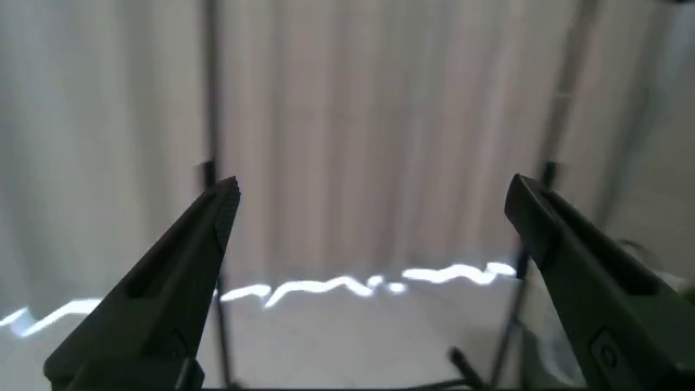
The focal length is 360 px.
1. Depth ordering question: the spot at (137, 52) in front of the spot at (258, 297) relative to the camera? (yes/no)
yes
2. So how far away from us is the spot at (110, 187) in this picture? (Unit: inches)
45.7 in
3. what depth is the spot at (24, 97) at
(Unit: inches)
40.7 in
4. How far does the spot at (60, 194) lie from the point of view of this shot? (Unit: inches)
45.2 in
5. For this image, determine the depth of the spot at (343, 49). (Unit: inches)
47.8 in
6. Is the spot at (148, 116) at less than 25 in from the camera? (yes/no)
no
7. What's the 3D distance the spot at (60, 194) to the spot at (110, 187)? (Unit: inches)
6.2 in
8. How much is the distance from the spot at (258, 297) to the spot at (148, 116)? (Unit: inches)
30.2 in
